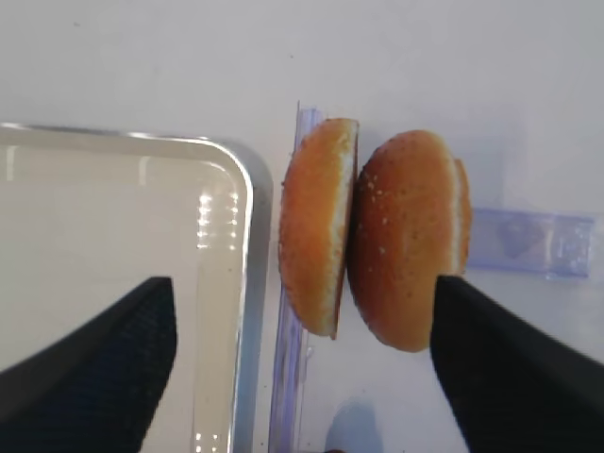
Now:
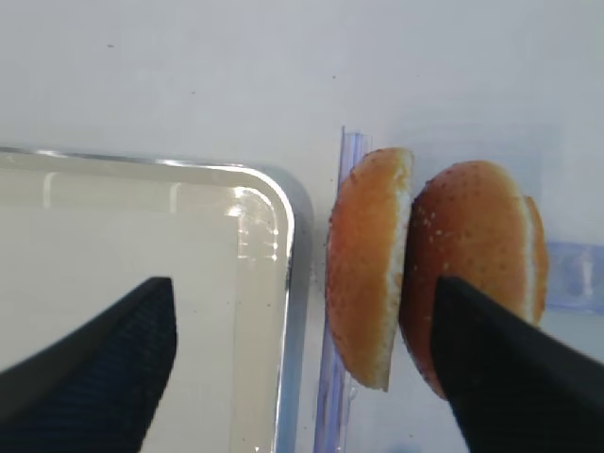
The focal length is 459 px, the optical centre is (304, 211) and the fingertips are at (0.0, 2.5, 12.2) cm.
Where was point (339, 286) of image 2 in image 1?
[289, 240]
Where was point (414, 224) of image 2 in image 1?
[361, 188]
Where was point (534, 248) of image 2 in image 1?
[460, 203]
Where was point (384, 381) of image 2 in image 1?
[331, 328]
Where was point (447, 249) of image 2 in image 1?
[386, 206]
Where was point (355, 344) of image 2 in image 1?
[303, 293]
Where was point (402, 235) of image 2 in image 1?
[345, 192]
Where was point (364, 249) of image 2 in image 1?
[311, 205]
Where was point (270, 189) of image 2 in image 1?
[231, 160]
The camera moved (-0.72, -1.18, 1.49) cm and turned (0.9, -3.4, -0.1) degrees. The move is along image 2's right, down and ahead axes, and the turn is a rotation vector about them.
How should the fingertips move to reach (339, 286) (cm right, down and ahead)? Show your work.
Same point in image 1: (289, 240)
Lens distortion: small
With the camera's turn undone = (289, 240) rotated by (-0.9, 3.4, 0.1) degrees = (316, 247)
Parallax in y = 247 - 286 = -39 px
Pixels from centre = 247 - 211 = 36 px
Depth = (focal length * move down - pixels from centre * move ahead) / parallax = (459 * (-1.18) - 36 * 1.49) / (-39) = (-541.62 - 53.64) / (-39) = -595.26 / (-39) = 15.3 cm
Right of the camera = (x - centre x) * depth / focal length = (339 - 304) * 15.3 / 459 = 1.2 cm
Down from the camera = (y - centre y) * depth / focal length = (286 - 211) * 15.3 / 459 = 2.5 cm
From the fingertips = (right, down, depth) - fingertips = (1.2, 2.5, 15.3) - (0.0, 2.5, 12.2) = (1.2, 0.0, 3.1) cm
Between the fingers? no
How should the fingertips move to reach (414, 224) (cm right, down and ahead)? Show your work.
Same point in image 1: (361, 188)
Lens distortion: small
With the camera's turn undone = (361, 188) rotated by (-0.9, 3.4, 0.1) degrees = (389, 195)
Parallax in y = 195 - 224 = -29 px
Pixels from centre = 195 - 211 = -16 px
Depth = (focal length * move down - pixels from centre * move ahead) / parallax = (459 * (-1.18) - (-16) * 1.49) / (-29) = (-541.62 - (-23.84)) / (-29) = -517.78 / (-29) = 17.9 cm
Right of the camera = (x - centre x) * depth / focal length = (414 - 304) * 17.9 / 459 = 4.3 cm
Down from the camera = (y - centre y) * depth / focal length = (224 - 211) * 17.9 / 459 = 0.5 cm
From the fingertips = (right, down, depth) - fingertips = (4.3, 0.5, 17.9) - (0.0, 2.5, 12.2) = (4.3, -2.0, 5.7) cm
Between the fingers? no
